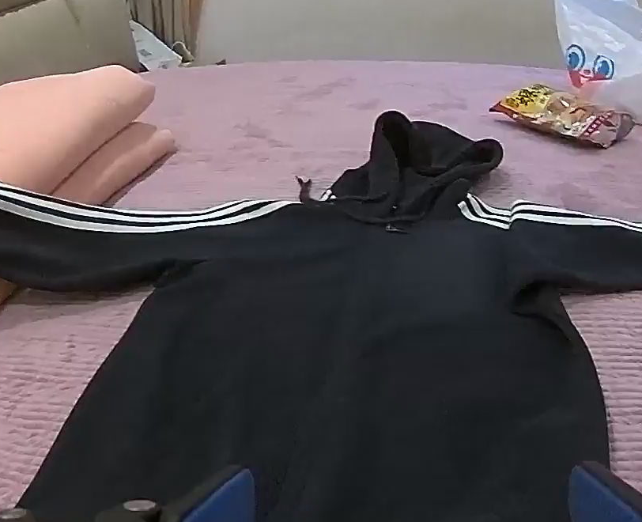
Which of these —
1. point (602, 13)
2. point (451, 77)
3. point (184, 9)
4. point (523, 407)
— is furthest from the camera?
point (184, 9)

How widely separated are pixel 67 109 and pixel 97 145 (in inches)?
3.42

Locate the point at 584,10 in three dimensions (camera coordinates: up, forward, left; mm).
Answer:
(666, 1312, -645)

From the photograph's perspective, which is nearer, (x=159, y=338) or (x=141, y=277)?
(x=159, y=338)

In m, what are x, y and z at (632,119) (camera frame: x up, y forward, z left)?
(0.310, 1.075, -0.628)

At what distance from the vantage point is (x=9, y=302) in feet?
2.48

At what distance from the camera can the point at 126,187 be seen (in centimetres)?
105.7

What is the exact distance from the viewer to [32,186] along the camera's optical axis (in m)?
0.81

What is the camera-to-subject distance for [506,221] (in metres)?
0.80

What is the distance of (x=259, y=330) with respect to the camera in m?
0.62

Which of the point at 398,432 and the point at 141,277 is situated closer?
the point at 398,432

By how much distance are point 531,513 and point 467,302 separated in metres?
0.29

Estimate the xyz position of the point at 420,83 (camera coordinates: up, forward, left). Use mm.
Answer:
(472, 1493, -248)

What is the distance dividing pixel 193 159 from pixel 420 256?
1.928ft

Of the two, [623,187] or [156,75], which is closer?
[623,187]

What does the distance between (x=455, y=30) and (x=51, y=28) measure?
5.058ft

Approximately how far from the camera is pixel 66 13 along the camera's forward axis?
1661 mm

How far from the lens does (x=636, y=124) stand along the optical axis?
1.18 metres

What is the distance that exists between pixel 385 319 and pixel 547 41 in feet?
6.63

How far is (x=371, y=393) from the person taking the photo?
1.718ft

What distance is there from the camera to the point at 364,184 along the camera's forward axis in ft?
2.94

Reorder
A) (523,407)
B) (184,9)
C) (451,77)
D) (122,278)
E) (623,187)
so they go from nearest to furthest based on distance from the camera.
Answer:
(523,407) < (122,278) < (623,187) < (451,77) < (184,9)

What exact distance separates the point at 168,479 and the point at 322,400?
156 mm
